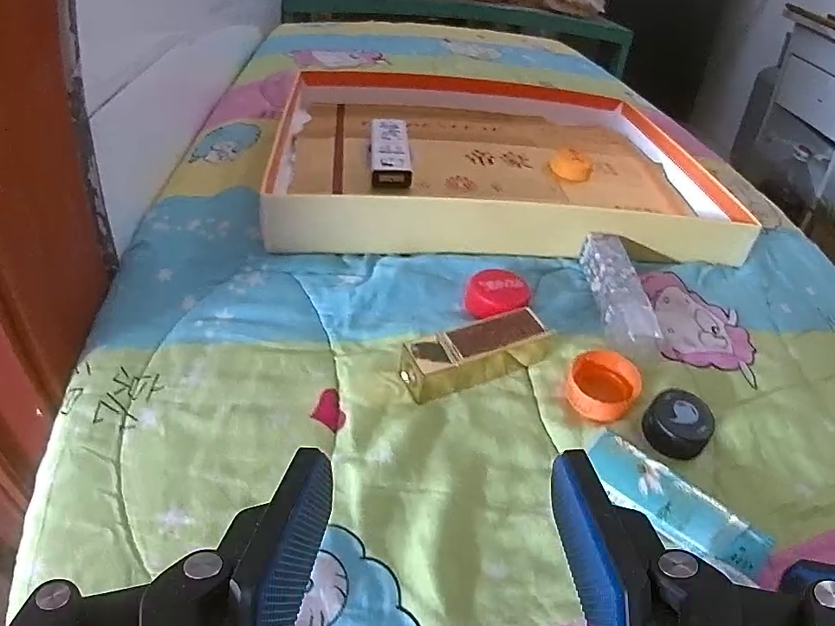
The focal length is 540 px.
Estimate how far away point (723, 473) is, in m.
0.19
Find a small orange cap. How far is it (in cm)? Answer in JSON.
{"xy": [571, 164], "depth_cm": 36.0}
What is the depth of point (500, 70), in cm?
60.6
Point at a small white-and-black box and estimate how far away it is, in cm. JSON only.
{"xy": [389, 151], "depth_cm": 33.2}
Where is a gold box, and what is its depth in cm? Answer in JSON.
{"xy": [478, 355], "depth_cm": 20.7}
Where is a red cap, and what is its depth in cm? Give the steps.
Pixel: (500, 290)
Edges: (463, 301), (527, 282)
Apparent span = sqrt((527 - 463)^2 + (301 - 282)^2) = 67 px
True span ≈ 3.2 cm
Distance from the camera = focal length * true span / apparent span = 540 * 3.2 / 67 = 25.8 cm
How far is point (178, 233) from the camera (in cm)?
26.5
